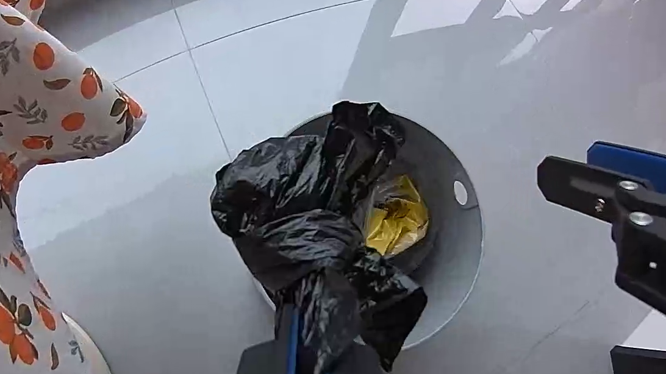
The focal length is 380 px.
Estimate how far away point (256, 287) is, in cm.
56.3
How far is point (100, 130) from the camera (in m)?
0.28
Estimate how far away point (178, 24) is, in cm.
62.9
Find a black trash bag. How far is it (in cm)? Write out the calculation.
Pixel: (287, 200)
Endpoints: (289, 136), (398, 352)
Apparent span = √((398 - 289)² + (352 - 136)²) = 242 px
True span ≈ 9.0 cm
Depth = focal length · true span / apparent span = 380 · 9.0 / 242 = 14.1 cm
